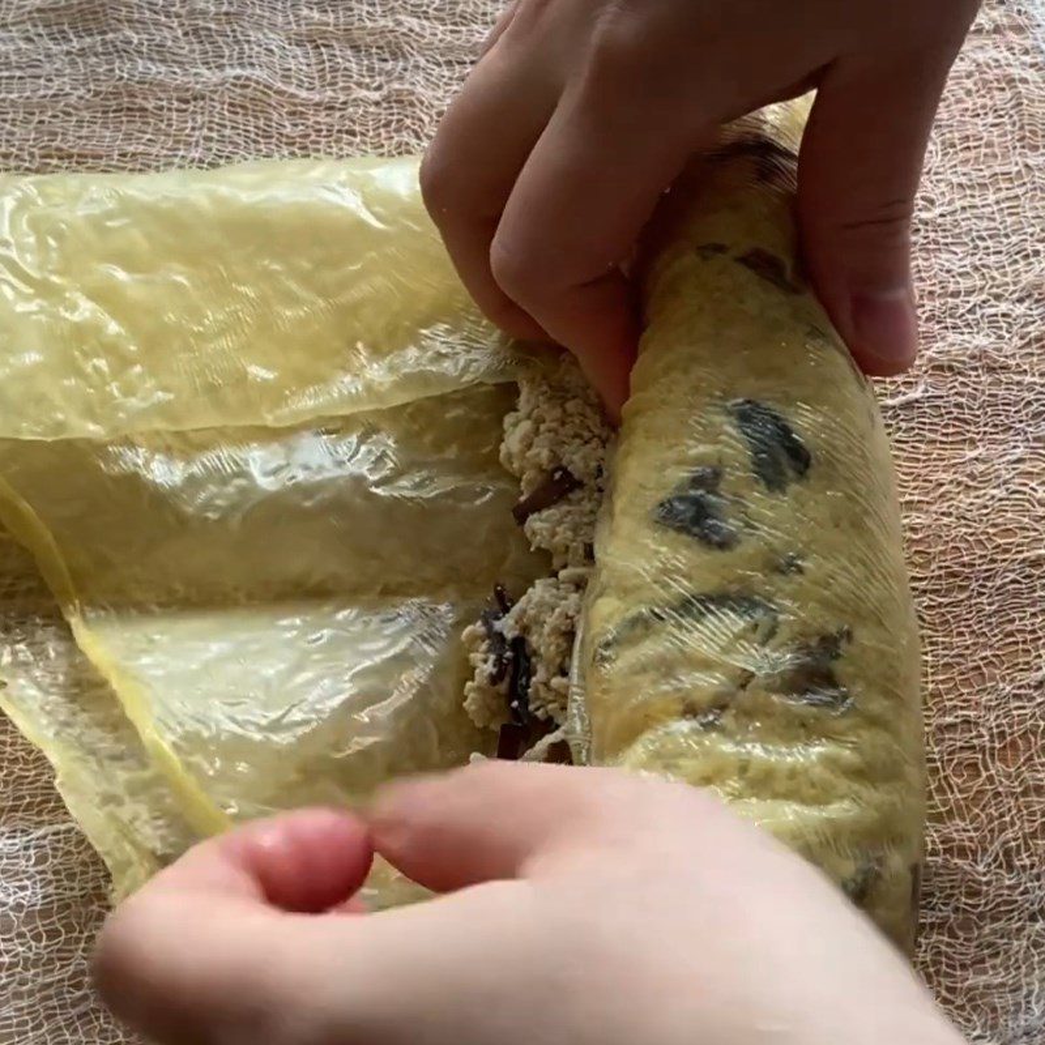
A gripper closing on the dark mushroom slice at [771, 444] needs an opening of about 10 mm.
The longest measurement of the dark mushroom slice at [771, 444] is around 19 mm.
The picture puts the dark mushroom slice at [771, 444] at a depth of 399 mm.
